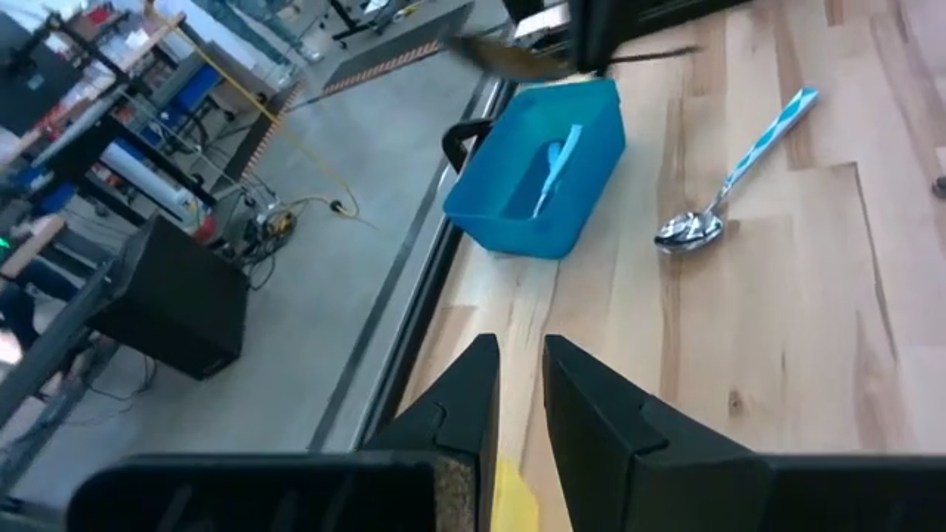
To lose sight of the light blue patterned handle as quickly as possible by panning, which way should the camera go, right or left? left
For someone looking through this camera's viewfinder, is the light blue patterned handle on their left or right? right
